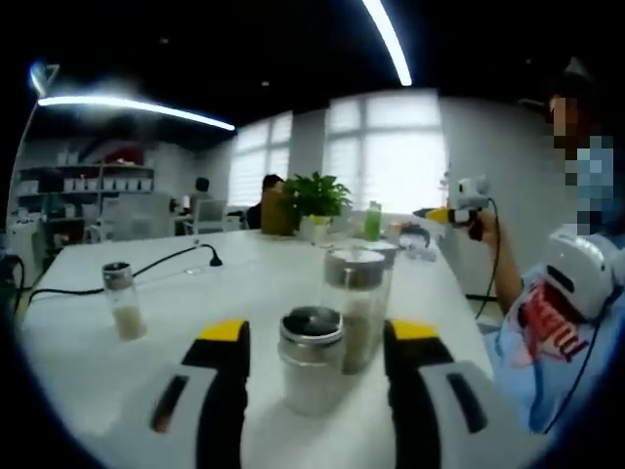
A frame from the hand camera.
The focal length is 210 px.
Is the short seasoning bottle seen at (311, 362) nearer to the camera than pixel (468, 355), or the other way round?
The short seasoning bottle seen at (311, 362).

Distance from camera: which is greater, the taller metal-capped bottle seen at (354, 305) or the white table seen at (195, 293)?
The white table.

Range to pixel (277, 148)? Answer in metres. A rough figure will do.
3.3 m.

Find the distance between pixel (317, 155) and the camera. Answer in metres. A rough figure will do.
2.9 m.

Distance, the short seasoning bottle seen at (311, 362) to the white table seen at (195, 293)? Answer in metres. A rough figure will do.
0.3 m.

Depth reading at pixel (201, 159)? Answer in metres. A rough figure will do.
4.7 m.

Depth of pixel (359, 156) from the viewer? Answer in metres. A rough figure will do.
2.6 m.

